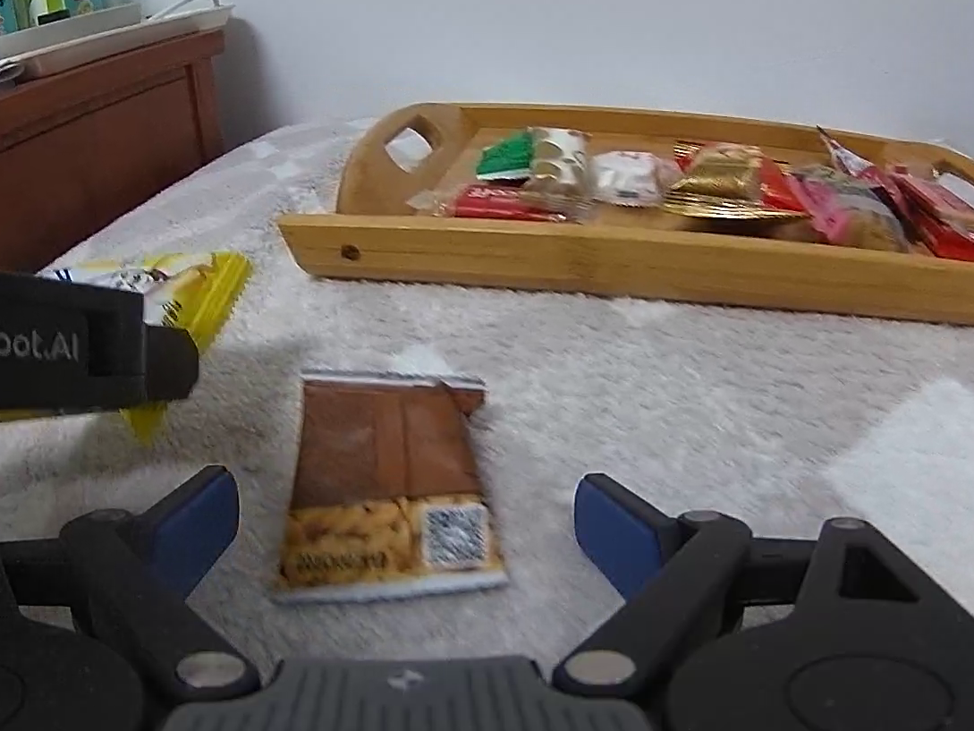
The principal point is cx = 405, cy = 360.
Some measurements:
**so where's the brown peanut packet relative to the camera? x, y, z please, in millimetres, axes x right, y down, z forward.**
(-5, 50, 160)

